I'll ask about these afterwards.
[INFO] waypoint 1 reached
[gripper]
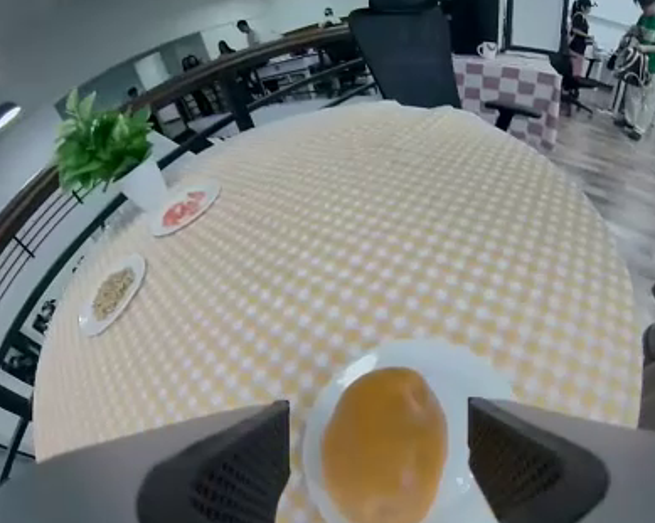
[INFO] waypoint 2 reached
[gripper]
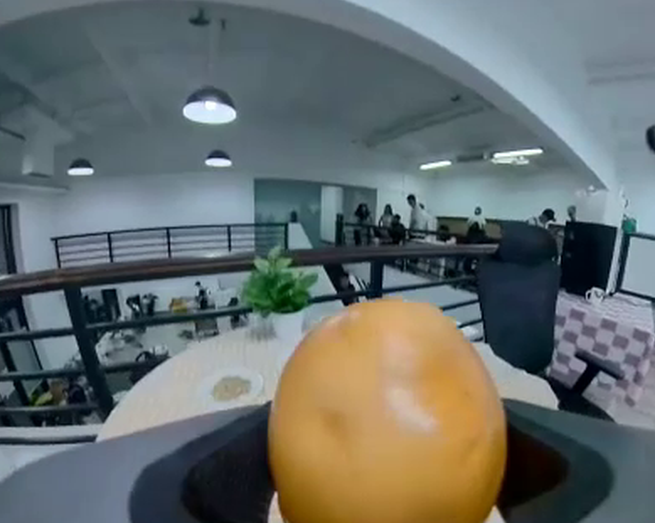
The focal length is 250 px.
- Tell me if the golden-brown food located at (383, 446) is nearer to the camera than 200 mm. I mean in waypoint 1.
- yes
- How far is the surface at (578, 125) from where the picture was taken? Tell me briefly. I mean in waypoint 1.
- Roughly 1724 mm.
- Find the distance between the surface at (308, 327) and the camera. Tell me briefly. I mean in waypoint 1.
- It's about 241 mm away.
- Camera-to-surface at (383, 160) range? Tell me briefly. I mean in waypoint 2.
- That's 7262 mm.
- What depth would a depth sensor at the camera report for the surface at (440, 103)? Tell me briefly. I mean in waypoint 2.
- It's about 4123 mm away.
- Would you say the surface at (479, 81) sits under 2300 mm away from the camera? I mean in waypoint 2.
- yes
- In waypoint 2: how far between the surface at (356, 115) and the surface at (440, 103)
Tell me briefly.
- I get 1856 mm.
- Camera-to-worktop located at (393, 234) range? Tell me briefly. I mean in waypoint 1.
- It's roughly 289 mm from the lens.
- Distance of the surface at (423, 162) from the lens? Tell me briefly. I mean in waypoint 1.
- It's about 376 mm away.
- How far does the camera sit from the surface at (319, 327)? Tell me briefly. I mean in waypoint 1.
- About 238 mm.
